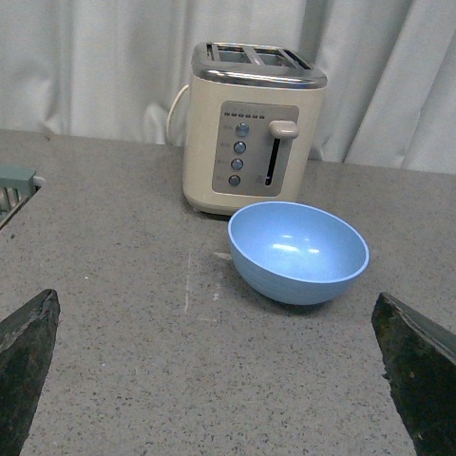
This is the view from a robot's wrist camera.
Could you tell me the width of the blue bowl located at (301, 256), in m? About 0.132 metres.
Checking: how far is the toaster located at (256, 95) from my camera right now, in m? 0.402 metres from the camera.
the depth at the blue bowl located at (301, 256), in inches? Looks like 16.8 inches.
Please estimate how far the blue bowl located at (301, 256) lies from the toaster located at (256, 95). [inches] Best guess: 7.2 inches.
